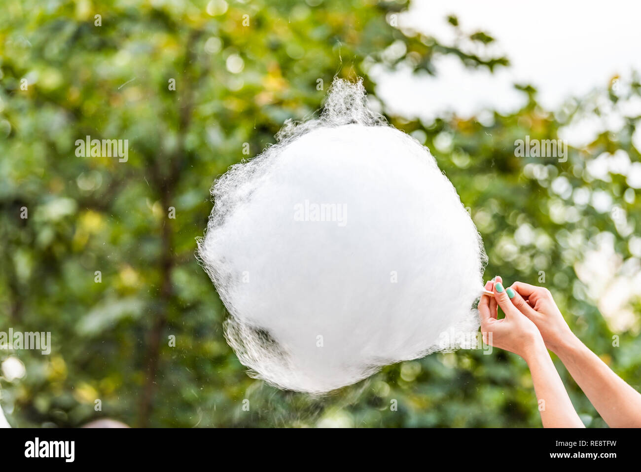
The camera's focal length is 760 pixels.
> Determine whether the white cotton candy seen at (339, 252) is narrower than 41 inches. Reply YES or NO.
YES.
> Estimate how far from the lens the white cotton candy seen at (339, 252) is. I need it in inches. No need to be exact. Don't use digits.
Forty-six inches.
